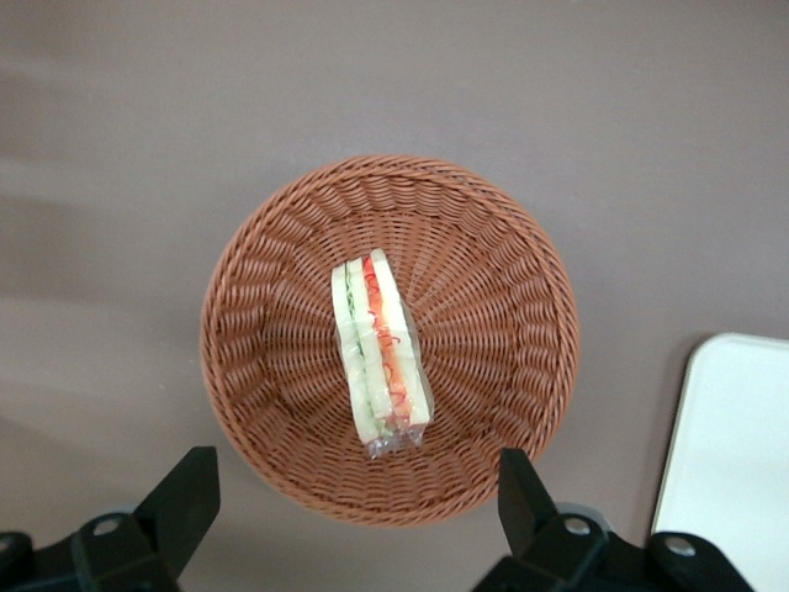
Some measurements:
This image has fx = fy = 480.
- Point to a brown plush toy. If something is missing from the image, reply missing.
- missing
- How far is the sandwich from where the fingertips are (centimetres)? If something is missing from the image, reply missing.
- 16.0 cm.
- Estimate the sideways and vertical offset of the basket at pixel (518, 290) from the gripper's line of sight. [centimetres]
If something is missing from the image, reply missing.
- Right: 11.3 cm and up: 2.3 cm.
